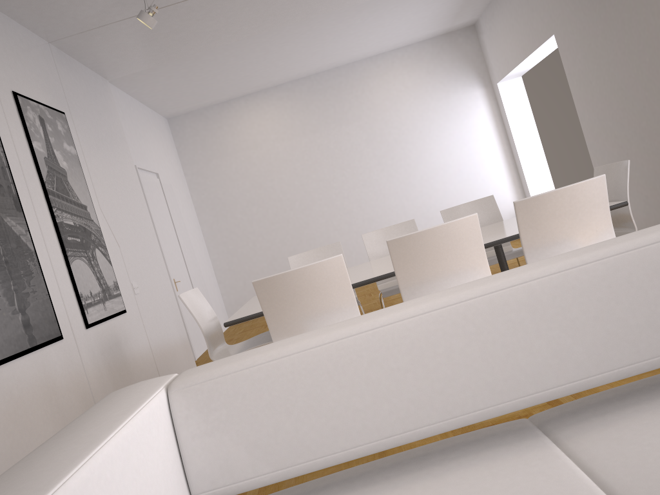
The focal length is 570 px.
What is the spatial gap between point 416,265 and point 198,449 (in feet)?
6.10

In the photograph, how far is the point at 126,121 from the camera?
23.2 ft

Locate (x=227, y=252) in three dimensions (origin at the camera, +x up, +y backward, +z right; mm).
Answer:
(-284, -9287, -1660)

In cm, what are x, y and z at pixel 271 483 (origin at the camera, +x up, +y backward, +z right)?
(-51, -118, -12)

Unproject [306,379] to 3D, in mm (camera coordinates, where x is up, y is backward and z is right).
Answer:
(-301, -1195, -49)

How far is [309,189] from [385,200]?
4.05 feet

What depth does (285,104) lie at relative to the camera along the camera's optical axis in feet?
30.3

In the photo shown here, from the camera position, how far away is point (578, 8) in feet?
19.6

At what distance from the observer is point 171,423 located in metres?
1.20

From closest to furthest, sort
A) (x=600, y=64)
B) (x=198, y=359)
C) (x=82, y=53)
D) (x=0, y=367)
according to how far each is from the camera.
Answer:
(x=0, y=367), (x=82, y=53), (x=600, y=64), (x=198, y=359)

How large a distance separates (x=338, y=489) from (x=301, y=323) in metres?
1.67

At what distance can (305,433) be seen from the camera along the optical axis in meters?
1.18

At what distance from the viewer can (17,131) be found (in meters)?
3.98

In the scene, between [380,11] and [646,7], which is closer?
[646,7]

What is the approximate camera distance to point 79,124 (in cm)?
513

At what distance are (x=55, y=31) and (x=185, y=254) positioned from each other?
3666 mm

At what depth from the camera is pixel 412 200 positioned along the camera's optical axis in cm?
925

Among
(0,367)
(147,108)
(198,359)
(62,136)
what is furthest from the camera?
(147,108)

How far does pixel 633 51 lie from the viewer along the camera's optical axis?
5.26 metres

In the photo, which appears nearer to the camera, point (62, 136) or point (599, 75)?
point (62, 136)

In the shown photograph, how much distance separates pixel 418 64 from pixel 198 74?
3634mm

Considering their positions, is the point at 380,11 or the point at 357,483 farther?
the point at 380,11

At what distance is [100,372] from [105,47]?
122 inches
